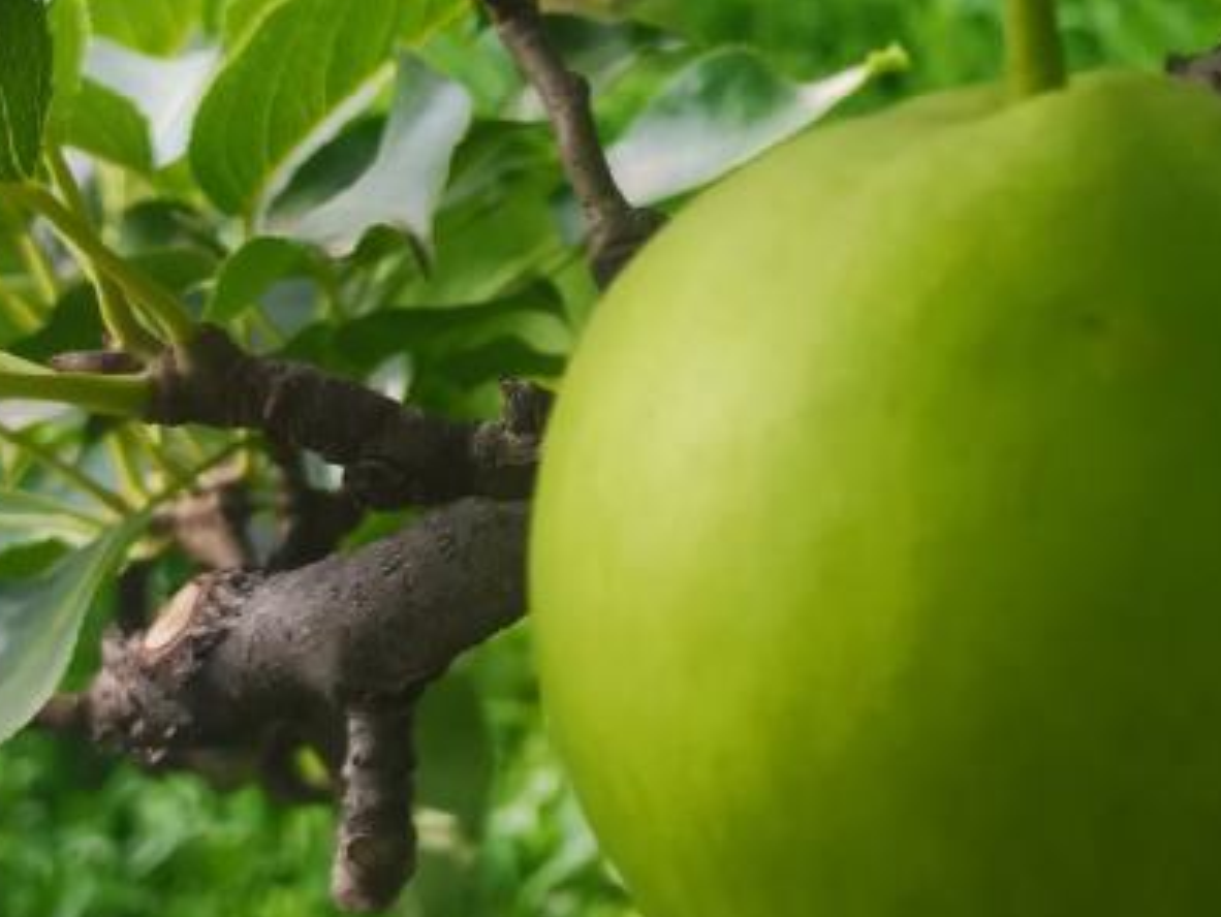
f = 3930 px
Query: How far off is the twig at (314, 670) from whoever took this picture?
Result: 43 centimeters
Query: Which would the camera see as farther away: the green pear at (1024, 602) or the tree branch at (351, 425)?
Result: The tree branch
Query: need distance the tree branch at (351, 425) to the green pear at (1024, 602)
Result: 16 centimeters
